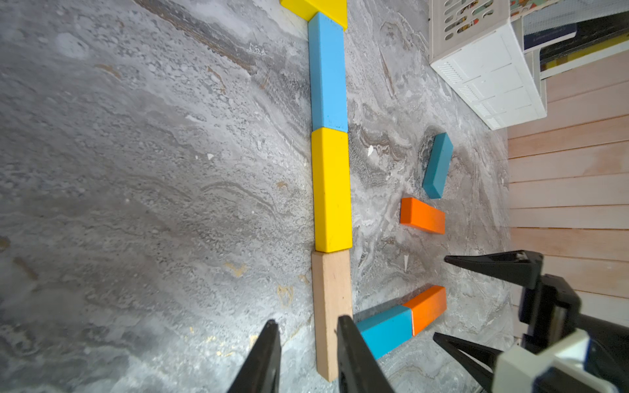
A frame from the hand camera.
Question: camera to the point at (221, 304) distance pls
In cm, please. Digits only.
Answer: 13.1

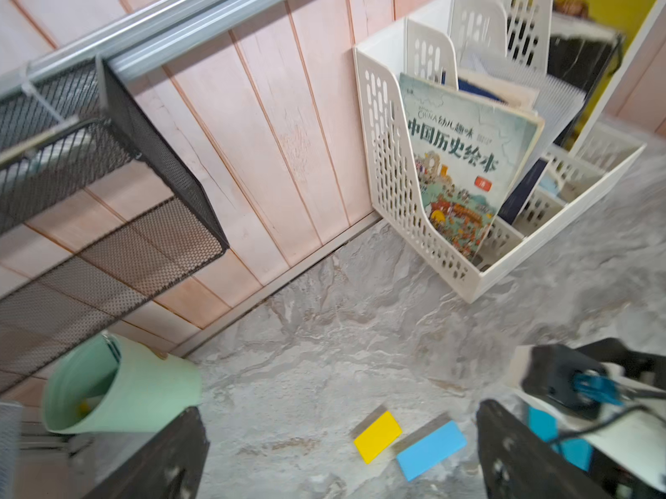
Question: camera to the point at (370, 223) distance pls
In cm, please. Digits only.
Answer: 57.0

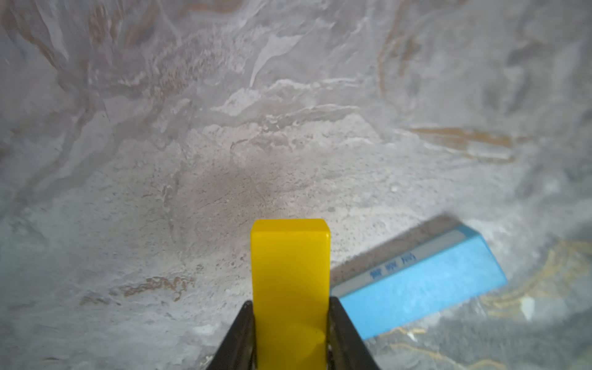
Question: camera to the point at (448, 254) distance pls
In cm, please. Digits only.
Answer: 10.5

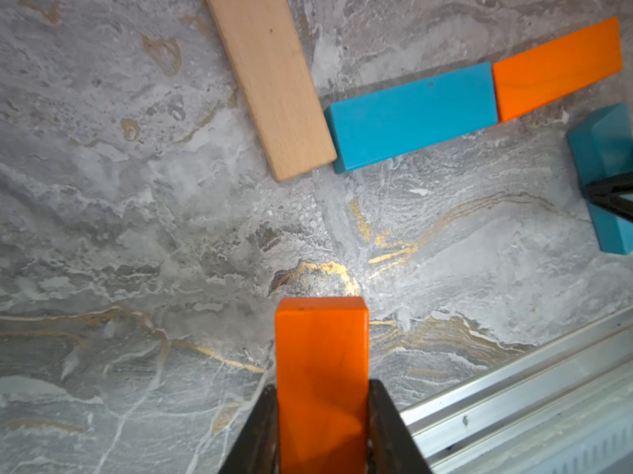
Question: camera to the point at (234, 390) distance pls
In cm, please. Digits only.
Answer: 17.8

